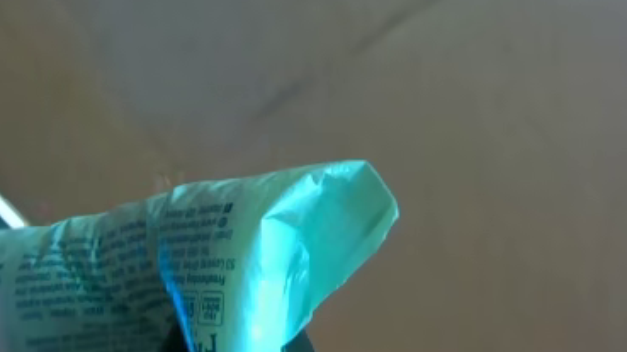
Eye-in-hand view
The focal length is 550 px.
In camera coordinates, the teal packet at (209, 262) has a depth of 0.083 metres.
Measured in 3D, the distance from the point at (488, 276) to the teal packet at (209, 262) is 0.259 metres.
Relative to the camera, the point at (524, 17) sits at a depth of 0.254 metres.
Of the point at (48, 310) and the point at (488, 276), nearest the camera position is the point at (48, 310).
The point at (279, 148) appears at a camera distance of 0.273 metres.
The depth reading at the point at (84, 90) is 0.253 metres.
